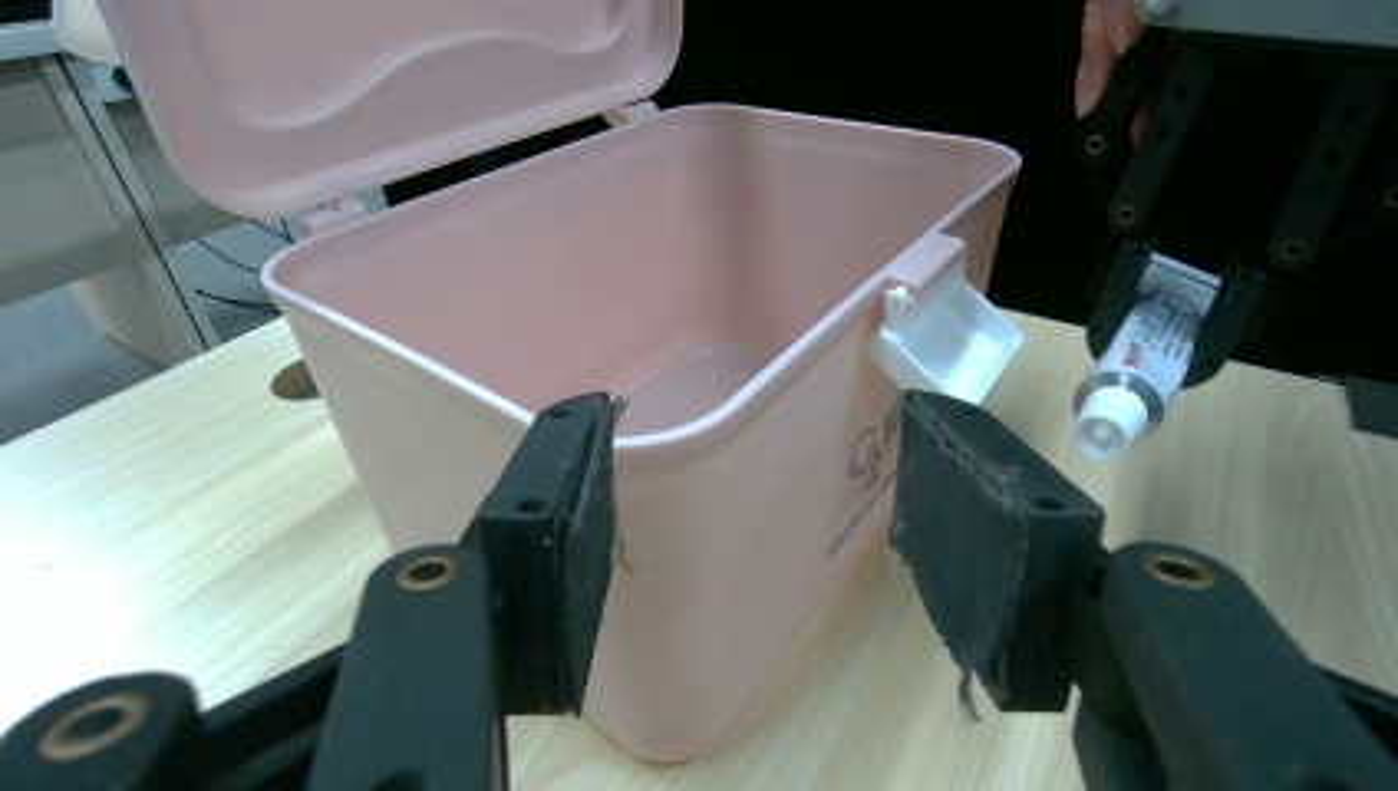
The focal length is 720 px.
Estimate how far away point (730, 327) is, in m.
0.398
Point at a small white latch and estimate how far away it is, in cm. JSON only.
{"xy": [944, 344], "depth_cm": 19.4}
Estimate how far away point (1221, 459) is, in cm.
31.1
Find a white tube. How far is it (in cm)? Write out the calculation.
Location: (1129, 390)
Opposite edges: (1112, 344), (1183, 385)
Span in the image = √((1183 − 1112)² + (385 − 344)²) = 82 px
Physical span ≈ 2.2 cm
Distance from the camera = focal length × physical span / span in the image = 720 × 2.2 / 82 = 19.3 cm
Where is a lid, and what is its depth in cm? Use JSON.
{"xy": [311, 97], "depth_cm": 22.2}
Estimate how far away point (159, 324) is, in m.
1.480
